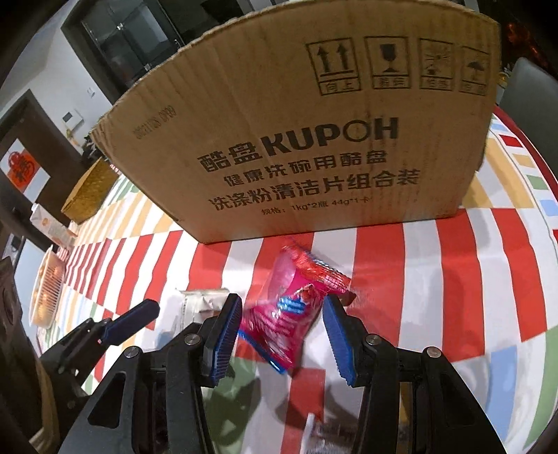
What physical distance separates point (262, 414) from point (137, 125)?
0.188 m

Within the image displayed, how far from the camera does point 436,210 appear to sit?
0.412 ft

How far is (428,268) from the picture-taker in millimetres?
123

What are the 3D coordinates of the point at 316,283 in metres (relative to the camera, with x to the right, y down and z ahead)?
(0.021, 0.025, 0.124)

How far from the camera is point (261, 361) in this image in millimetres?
131

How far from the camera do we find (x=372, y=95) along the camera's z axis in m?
0.066

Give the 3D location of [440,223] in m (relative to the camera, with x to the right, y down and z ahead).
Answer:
(0.123, -0.013, 0.134)

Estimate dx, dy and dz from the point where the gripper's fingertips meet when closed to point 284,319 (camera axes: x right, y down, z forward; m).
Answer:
(0.000, 0.008, -0.011)

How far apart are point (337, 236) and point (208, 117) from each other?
0.121 metres

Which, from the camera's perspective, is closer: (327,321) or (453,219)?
(327,321)

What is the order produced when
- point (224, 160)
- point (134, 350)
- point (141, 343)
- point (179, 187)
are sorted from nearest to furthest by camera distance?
point (134, 350) < point (224, 160) < point (179, 187) < point (141, 343)

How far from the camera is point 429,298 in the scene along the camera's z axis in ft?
0.372

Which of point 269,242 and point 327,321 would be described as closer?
point 327,321

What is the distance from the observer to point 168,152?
0.328 feet

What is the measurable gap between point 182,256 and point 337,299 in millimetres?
166

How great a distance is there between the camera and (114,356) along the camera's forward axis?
0.171m

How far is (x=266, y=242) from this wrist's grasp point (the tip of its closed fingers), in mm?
63

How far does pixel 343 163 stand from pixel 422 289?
3.76 inches

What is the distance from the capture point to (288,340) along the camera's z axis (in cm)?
11.8

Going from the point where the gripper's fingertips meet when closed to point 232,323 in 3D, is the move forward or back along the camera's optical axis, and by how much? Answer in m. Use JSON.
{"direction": "back", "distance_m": 0.030}

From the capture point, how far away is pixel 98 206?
0.438m

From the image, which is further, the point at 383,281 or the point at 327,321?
the point at 383,281

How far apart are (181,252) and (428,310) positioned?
22.6cm

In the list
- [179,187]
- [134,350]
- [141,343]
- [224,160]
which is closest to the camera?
[134,350]

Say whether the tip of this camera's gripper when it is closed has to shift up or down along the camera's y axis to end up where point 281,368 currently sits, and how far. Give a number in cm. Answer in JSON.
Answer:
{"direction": "down", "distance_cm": 4.2}

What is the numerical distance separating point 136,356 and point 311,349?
0.337 feet

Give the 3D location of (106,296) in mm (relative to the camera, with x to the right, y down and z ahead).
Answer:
(-258, 82, 229)
